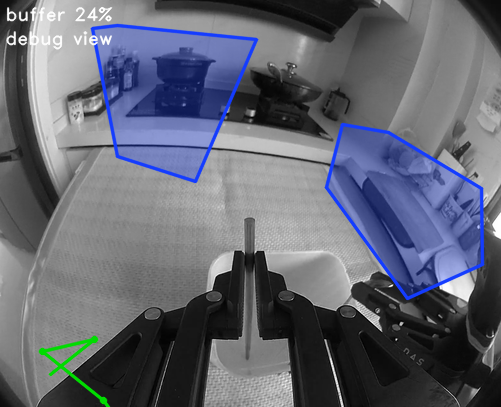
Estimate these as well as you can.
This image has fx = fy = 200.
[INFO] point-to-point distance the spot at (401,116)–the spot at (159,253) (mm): 1001
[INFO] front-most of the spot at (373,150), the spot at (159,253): spot at (159,253)
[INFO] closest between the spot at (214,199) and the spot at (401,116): spot at (214,199)
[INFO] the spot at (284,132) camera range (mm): 639
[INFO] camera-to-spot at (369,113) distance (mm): 777
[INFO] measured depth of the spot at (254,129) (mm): 598
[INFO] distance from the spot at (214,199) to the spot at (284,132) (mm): 366
